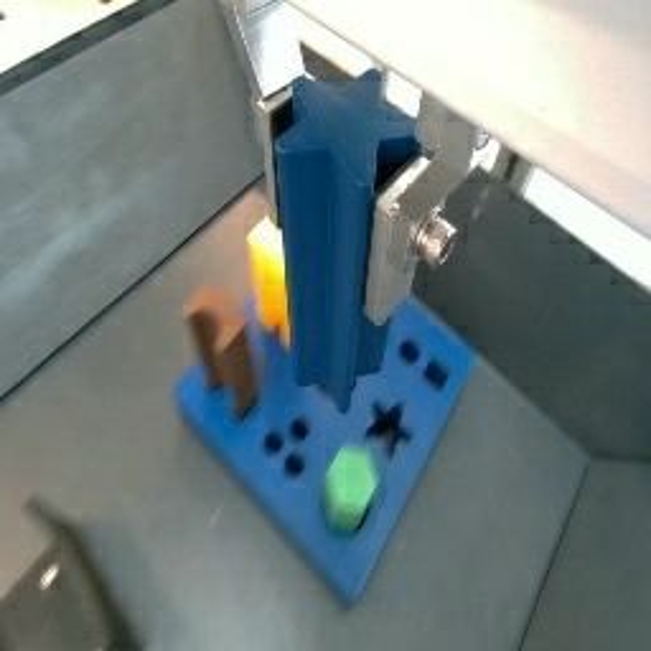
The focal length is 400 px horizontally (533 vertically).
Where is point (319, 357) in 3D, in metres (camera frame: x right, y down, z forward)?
(0.000, 0.010, 0.162)

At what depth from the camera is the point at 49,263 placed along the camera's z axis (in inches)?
18.23

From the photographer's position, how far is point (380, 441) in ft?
1.267

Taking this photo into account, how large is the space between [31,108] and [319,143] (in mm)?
493

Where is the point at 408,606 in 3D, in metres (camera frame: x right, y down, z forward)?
(0.085, 0.199, 0.370)

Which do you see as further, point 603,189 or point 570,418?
point 570,418

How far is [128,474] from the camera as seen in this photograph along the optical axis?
0.415 meters

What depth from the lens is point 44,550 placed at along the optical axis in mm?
382

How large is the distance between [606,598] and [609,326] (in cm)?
18.0

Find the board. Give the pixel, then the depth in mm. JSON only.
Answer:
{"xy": [255, 420], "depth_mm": 390}

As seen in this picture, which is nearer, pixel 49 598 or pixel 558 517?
pixel 49 598

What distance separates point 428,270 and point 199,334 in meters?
0.285

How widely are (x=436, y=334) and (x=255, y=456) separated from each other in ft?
0.710

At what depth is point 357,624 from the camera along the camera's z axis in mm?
363

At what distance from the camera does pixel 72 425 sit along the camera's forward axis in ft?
1.428

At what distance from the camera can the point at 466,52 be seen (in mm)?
69

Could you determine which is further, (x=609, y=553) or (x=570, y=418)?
(x=570, y=418)

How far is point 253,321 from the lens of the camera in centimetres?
43.9
